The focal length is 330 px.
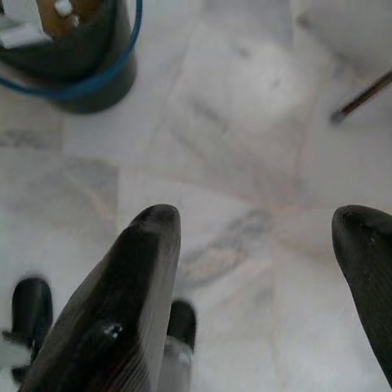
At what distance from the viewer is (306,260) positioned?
2.189 feet

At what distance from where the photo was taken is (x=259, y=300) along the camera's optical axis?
2.159 ft

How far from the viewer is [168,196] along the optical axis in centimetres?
70.2

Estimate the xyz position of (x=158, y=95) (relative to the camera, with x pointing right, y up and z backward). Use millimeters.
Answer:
(-82, 220, -732)

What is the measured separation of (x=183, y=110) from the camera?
72.5 centimetres

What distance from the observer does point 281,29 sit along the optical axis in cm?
75.7

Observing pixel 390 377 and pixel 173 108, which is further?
pixel 173 108

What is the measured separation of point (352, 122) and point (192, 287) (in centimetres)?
51.0

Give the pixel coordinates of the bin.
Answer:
[70, 73]

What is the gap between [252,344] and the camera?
647 mm

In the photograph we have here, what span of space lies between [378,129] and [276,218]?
34.4 cm

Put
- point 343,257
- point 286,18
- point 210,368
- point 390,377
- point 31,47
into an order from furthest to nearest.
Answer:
point 286,18
point 210,368
point 31,47
point 343,257
point 390,377

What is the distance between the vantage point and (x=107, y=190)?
0.710 meters

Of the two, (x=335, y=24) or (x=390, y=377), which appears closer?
(x=390, y=377)

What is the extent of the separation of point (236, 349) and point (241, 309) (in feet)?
0.248

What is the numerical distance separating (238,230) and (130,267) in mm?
630

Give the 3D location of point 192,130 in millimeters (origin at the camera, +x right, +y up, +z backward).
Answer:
(-6, 142, -719)

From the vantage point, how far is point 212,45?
29.07 inches
